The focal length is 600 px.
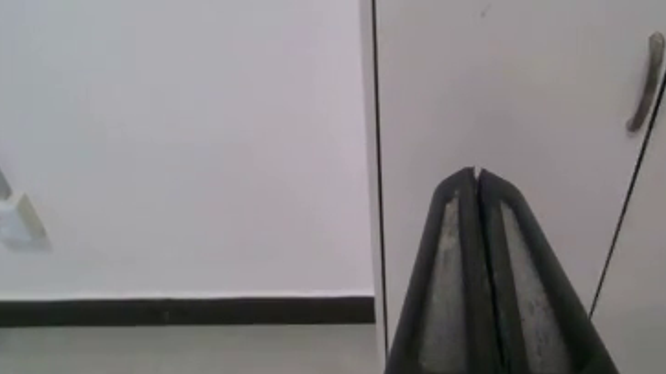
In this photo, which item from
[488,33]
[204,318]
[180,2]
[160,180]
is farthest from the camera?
[204,318]

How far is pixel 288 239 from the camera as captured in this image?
0.908m

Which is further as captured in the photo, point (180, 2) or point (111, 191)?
point (111, 191)

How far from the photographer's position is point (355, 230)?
88.9 centimetres

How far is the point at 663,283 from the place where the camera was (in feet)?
1.862

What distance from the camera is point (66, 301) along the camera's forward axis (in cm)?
101.9

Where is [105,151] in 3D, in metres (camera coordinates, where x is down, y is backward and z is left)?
(-0.045, -0.829, 0.288)

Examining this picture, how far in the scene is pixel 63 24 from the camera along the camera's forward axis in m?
0.721

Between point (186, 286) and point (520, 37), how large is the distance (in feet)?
2.394

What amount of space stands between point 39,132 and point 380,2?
575 millimetres

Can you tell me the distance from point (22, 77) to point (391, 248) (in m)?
0.502

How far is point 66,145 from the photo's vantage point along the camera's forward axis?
828 millimetres

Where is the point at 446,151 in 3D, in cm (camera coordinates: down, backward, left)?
(-2.9, -47.8, -9.2)

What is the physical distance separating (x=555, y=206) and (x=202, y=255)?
23.10 inches

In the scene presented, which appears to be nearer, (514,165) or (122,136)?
(514,165)

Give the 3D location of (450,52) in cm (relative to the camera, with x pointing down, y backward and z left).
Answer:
(-9.5, -42.2, -8.3)

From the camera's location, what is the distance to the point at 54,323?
1.051m

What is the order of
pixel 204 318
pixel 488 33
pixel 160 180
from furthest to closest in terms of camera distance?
pixel 204 318 → pixel 160 180 → pixel 488 33

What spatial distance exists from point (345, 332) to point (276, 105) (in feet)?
1.392

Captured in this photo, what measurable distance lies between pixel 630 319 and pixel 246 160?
51.4cm

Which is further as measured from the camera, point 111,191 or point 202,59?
point 111,191

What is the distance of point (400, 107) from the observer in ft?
1.485

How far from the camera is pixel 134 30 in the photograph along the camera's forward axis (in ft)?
2.356
